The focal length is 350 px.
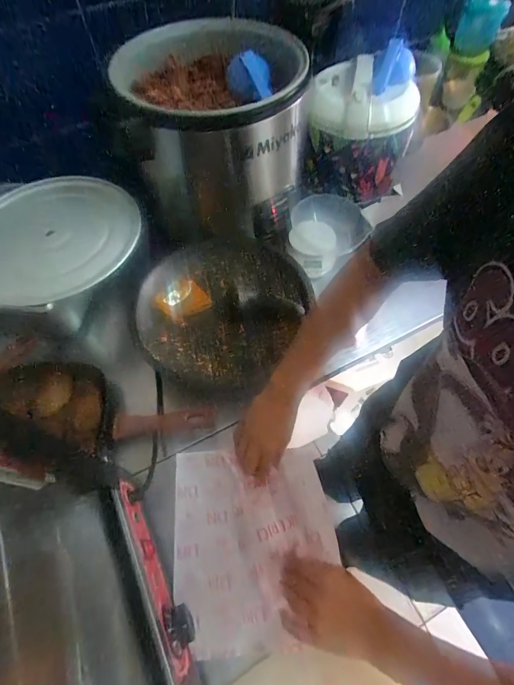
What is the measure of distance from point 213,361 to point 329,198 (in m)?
0.50

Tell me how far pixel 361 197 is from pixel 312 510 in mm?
709

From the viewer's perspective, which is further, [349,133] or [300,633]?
[349,133]

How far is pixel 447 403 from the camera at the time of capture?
349 millimetres

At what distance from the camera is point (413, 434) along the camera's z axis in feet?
1.47

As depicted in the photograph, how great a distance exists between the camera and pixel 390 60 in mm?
726

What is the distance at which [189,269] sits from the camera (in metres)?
0.74

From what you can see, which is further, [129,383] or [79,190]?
[79,190]

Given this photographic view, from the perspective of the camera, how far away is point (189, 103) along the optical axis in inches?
28.09

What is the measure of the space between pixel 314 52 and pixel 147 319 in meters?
0.62

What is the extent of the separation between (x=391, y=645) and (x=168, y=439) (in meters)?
0.41

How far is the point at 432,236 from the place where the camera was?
400 mm

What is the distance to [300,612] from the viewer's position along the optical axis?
449 millimetres

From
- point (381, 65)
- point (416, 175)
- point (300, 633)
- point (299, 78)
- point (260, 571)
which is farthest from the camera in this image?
point (416, 175)

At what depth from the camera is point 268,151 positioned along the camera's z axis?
0.63 m

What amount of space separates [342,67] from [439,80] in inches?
18.83

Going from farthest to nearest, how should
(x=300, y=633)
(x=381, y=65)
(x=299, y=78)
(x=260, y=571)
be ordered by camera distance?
(x=381, y=65) → (x=299, y=78) → (x=260, y=571) → (x=300, y=633)

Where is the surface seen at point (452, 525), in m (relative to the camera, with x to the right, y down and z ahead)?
(0.219, 0.206, 0.396)

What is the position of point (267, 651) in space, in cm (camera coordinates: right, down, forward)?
(1.4, 41.6, 47.4)

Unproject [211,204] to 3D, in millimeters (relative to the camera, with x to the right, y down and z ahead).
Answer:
(-87, -262, 671)

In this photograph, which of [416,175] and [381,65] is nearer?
[381,65]

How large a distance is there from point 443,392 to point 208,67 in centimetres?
75.6

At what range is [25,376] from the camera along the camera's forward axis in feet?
2.00
